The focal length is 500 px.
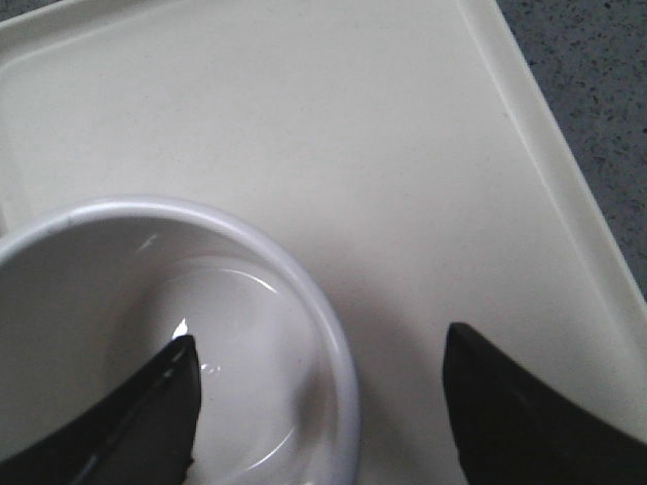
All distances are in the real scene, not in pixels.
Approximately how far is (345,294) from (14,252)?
110 mm

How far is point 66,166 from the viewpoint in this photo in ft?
0.64

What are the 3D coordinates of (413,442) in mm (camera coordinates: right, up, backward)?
(32, -71, -184)

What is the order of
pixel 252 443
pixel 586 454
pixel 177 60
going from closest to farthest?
1. pixel 586 454
2. pixel 252 443
3. pixel 177 60

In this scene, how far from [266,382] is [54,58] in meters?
0.15

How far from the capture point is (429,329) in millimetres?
190

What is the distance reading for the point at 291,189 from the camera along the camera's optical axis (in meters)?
0.20

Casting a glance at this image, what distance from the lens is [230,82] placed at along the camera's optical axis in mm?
202

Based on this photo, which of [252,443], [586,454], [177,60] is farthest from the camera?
[177,60]

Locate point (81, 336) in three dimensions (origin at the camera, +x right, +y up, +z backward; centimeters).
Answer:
(-7.6, -2.9, -16.0)

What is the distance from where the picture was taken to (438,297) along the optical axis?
19.2 cm

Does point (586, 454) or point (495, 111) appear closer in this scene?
point (586, 454)

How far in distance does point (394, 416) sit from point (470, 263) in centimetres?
6.3

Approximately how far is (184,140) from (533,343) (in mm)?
154

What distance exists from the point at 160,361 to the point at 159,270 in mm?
82

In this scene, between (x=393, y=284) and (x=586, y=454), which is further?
(x=393, y=284)

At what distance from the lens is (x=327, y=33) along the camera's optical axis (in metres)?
0.21

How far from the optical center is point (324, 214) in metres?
0.20

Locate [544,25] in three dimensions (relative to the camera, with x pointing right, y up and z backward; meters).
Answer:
(0.091, 0.090, -0.209)

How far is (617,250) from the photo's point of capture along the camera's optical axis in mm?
193

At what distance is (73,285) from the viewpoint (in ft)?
0.47

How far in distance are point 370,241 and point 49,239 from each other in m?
0.11
